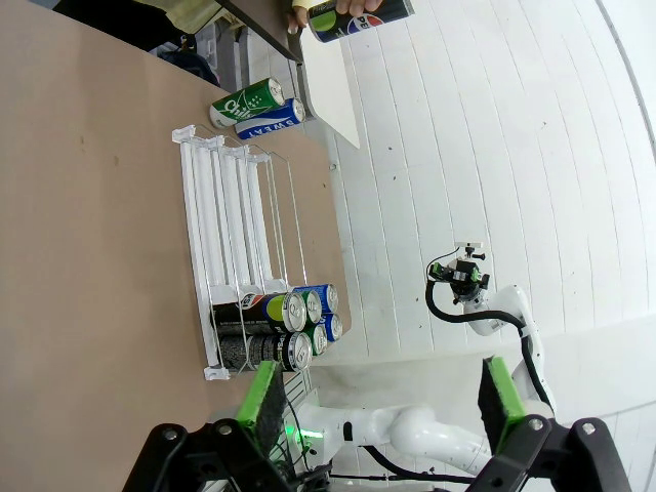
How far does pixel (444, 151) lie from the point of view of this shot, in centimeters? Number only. 187.3
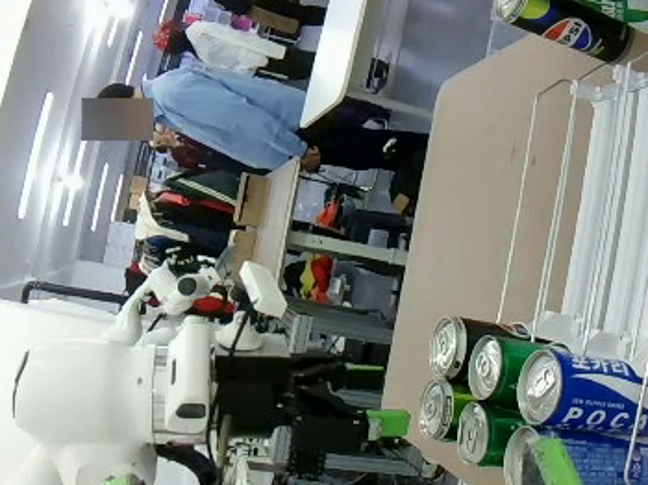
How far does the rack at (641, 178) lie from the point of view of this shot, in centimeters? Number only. 57.0
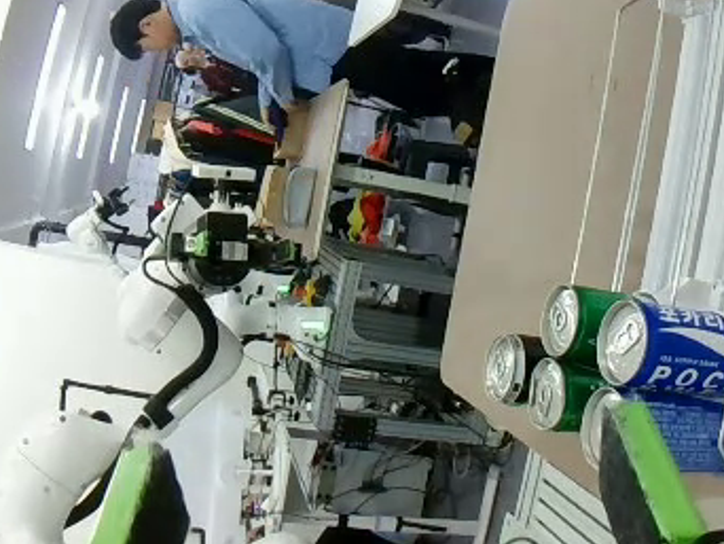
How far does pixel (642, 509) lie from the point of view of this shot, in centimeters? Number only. 11.3
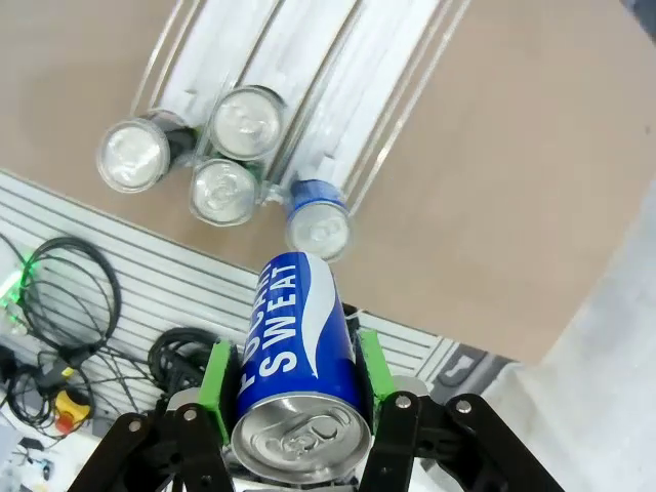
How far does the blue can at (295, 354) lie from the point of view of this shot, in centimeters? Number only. 12.7
